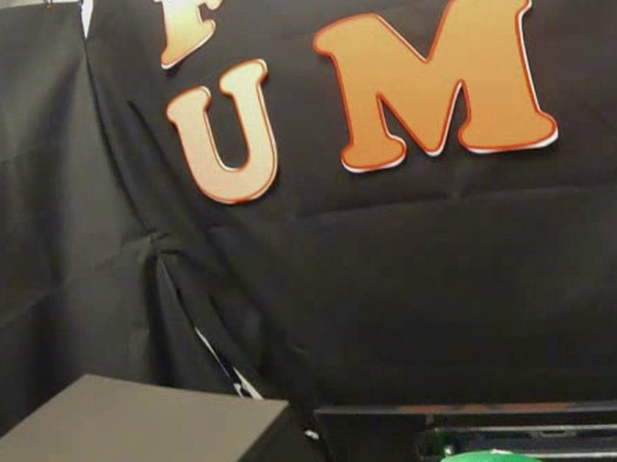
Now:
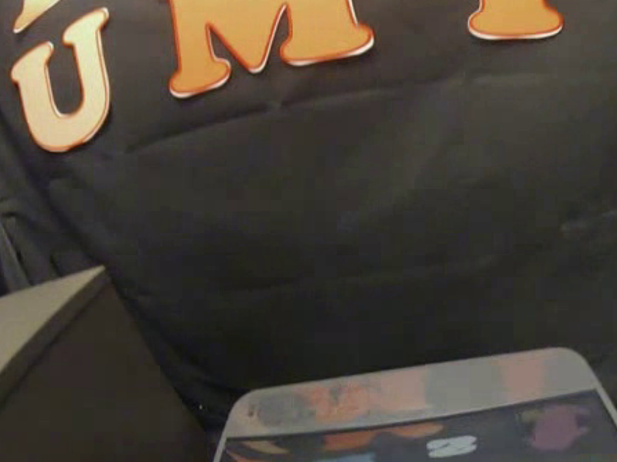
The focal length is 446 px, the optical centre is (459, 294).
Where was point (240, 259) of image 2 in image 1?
[410, 338]
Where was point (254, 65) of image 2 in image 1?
[431, 148]
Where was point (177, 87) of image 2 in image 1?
[349, 161]
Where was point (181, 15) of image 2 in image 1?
[348, 81]
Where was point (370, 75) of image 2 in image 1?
[554, 170]
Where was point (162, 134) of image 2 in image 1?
[334, 206]
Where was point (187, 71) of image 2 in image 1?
[359, 144]
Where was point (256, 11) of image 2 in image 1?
[429, 86]
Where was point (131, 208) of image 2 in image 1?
[299, 273]
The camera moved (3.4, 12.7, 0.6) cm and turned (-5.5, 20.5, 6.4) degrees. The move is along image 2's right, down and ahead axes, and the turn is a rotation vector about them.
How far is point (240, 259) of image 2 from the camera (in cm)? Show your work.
In image 1: (410, 338)
Lens distortion: too large to triangulate
Depth ≈ 81.2 cm
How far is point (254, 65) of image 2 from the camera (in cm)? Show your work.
In image 1: (431, 148)
Lens distortion: too large to triangulate
Depth ≈ 59.8 cm
